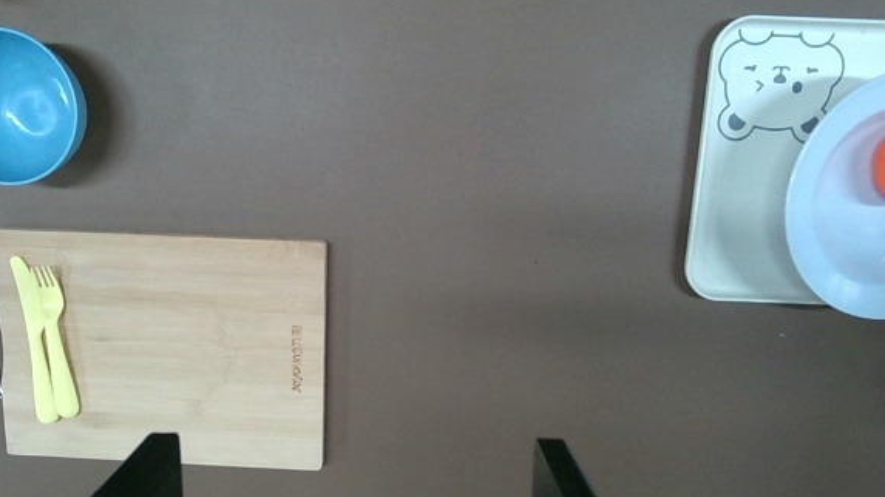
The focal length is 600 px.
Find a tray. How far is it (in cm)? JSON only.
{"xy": [783, 70], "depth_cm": 55.3}
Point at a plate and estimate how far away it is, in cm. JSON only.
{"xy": [834, 207], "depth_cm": 57.2}
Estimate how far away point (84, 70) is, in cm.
56.2
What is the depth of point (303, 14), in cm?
55.1
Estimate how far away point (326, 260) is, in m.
0.579
